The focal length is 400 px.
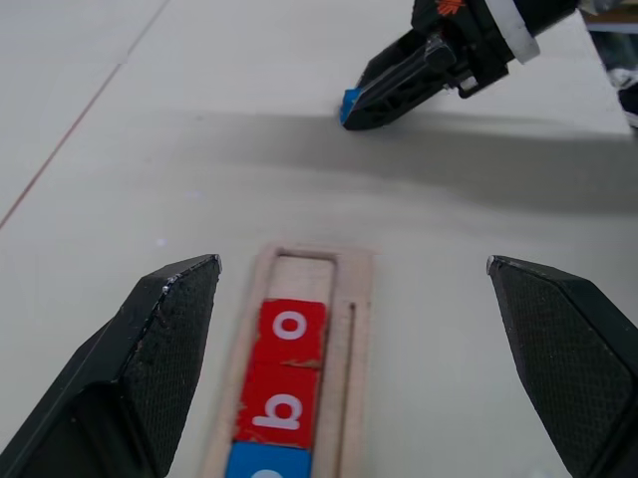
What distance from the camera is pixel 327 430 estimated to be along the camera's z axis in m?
0.15

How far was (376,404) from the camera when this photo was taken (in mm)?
157

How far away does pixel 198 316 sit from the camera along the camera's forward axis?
8.6cm

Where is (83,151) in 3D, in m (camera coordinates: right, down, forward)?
(-0.151, -0.057, 0.250)

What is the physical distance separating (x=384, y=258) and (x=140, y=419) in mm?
150

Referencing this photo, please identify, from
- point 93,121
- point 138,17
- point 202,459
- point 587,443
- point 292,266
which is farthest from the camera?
point 138,17

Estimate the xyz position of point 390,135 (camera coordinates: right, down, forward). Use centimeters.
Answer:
(4.4, -6.5, 24.2)

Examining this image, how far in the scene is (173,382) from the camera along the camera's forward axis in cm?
7.2

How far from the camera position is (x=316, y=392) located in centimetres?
15.8

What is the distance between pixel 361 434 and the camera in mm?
150

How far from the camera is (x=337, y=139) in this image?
0.804ft

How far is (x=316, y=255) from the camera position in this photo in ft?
0.65

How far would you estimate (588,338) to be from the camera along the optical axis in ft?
0.21

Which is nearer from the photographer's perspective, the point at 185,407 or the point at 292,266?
the point at 185,407

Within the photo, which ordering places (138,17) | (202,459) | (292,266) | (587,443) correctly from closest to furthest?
1. (587,443)
2. (202,459)
3. (292,266)
4. (138,17)

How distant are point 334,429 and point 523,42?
200 millimetres

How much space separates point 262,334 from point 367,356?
4.6 centimetres

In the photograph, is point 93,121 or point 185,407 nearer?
point 185,407

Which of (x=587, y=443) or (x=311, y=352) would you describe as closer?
(x=587, y=443)

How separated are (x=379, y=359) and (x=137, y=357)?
4.86 inches

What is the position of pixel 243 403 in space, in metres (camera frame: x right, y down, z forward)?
(-0.029, 0.064, 0.154)

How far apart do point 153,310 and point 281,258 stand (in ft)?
0.43

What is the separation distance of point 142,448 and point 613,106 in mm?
334
